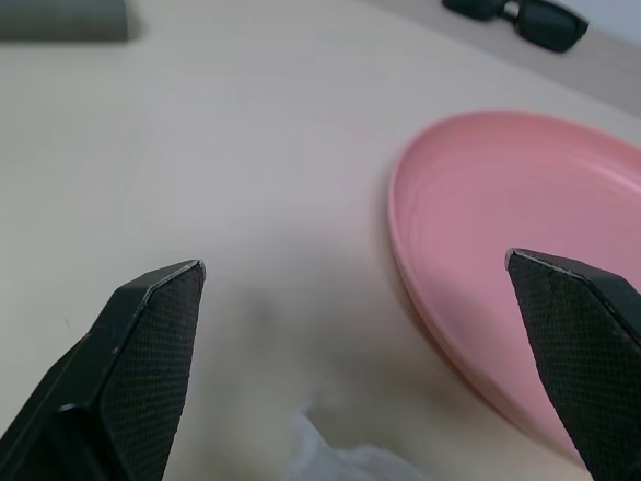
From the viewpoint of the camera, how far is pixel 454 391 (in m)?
0.142

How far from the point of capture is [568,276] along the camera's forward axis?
0.080m

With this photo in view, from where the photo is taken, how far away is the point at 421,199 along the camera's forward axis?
20.0 cm

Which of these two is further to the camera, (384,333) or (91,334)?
(384,333)

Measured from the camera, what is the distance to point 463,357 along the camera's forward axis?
139mm

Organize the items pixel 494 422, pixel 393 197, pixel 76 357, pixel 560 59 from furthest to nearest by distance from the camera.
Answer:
1. pixel 560 59
2. pixel 393 197
3. pixel 494 422
4. pixel 76 357

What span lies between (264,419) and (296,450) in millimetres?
13

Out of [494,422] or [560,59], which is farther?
[560,59]

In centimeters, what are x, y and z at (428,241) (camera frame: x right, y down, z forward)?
(4.6, 0.1, 18.7)

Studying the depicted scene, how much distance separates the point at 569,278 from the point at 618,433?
0.026 m

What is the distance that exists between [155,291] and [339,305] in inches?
3.64

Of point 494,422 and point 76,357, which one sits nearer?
point 76,357

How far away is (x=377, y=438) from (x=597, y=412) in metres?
0.070

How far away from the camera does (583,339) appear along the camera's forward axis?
74 mm

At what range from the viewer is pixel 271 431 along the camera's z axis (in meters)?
0.120

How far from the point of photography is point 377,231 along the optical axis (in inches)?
7.44

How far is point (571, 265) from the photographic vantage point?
0.084 m

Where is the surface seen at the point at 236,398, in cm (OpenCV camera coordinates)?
(-2.4, 4.6, 12.3)

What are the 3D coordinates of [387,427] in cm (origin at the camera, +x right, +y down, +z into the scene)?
(2.0, 5.7, 13.0)

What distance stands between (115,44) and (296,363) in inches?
9.12

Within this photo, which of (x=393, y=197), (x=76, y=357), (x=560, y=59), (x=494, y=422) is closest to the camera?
(x=76, y=357)

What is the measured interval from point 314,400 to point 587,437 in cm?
7.7

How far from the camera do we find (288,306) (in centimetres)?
15.2
